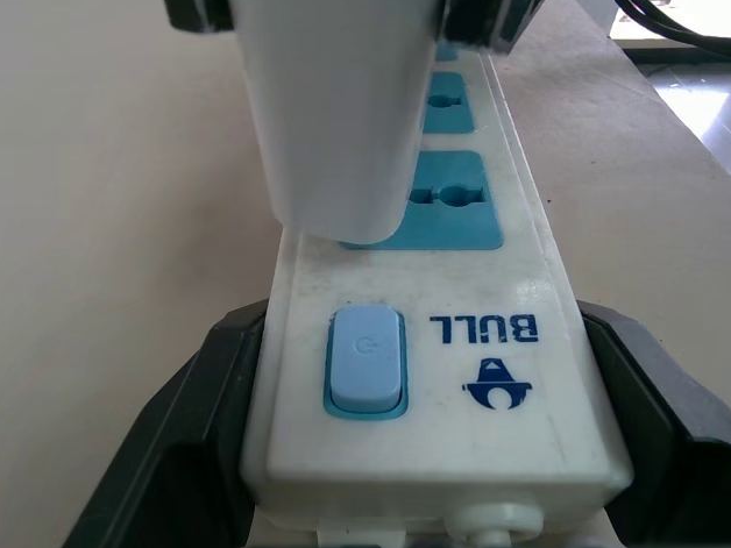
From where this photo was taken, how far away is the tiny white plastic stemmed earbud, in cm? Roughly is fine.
I don't see a tiny white plastic stemmed earbud.
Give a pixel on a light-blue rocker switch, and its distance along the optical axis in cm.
column 364, row 362, 7 cm
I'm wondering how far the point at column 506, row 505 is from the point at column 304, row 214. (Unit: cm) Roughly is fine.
They're about 6 cm apart.
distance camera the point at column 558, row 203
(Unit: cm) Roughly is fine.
It's roughly 15 cm from the lens.
